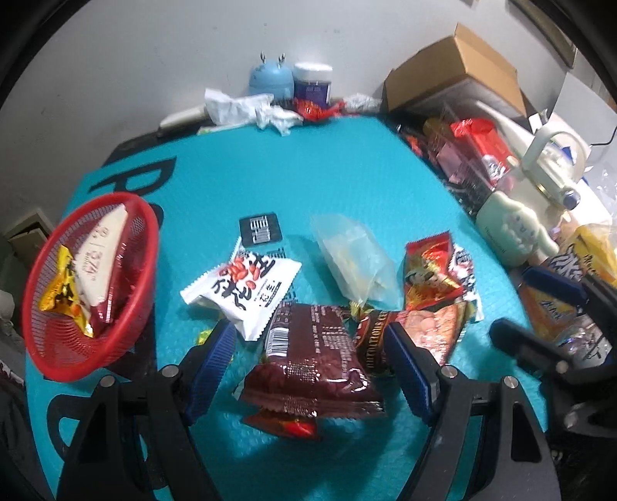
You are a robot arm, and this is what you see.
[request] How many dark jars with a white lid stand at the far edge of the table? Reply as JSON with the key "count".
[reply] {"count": 1}
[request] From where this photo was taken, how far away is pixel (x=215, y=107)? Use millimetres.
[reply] 325mm
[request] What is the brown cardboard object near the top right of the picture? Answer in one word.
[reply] Box
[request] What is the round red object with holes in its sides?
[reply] It is a red plastic basket.
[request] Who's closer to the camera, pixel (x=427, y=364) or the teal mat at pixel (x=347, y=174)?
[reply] Pixel (x=427, y=364)
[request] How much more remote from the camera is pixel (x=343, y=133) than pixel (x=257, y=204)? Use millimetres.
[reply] 99mm
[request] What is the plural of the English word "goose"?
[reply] Geese
